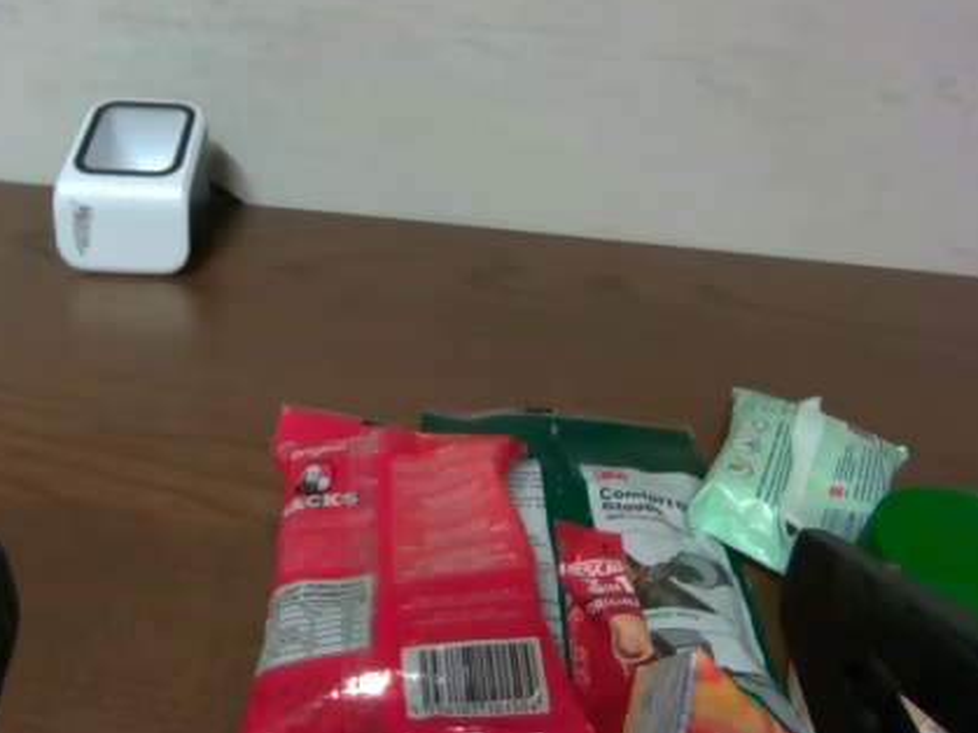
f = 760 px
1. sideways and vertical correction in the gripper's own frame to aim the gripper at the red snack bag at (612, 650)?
right: 0.076 m, down: 0.137 m
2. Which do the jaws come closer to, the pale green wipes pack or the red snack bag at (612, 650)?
the red snack bag
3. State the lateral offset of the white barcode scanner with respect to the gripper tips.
left: 0.168 m
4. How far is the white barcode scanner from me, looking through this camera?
approximately 0.489 m
